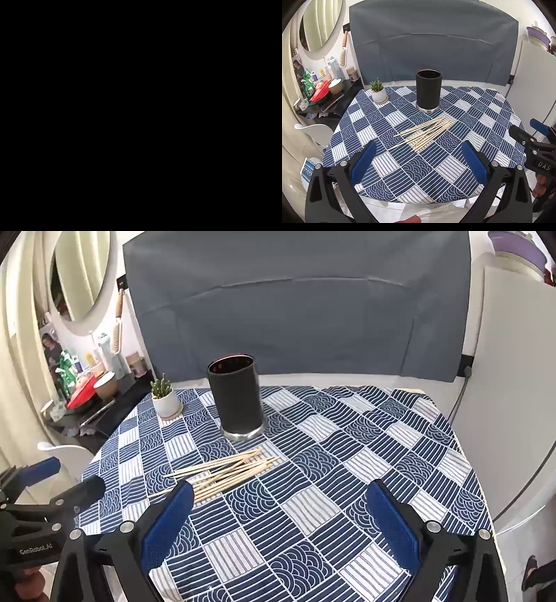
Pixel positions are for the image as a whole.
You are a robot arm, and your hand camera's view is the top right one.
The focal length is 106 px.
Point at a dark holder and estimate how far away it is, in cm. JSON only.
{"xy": [428, 89], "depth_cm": 39.8}
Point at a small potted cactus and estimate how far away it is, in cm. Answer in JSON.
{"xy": [378, 92], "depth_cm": 47.5}
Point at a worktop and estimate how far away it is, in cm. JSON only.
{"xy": [479, 109], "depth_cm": 47.5}
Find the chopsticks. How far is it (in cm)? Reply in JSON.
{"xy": [424, 133], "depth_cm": 38.1}
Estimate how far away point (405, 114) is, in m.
0.463
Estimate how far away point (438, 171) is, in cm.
28.2
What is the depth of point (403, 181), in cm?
25.8
